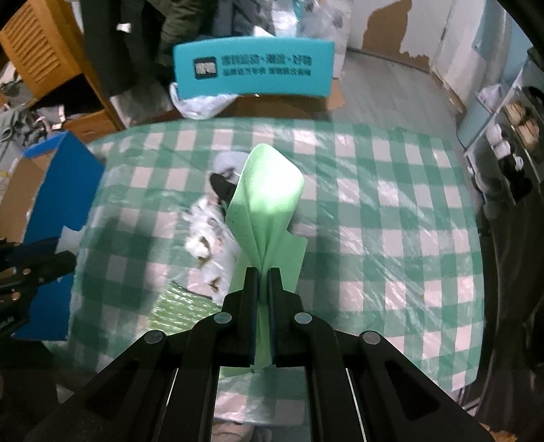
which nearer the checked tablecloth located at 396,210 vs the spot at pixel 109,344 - The spot at pixel 109,344
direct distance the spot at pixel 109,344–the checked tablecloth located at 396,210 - 42.0 centimetres
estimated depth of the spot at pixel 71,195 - 22.8 centimetres
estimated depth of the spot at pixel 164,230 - 26.5 centimetres
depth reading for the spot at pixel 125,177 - 28.2 centimetres
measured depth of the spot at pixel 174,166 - 29.8 centimetres
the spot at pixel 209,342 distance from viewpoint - 6.4 centimetres
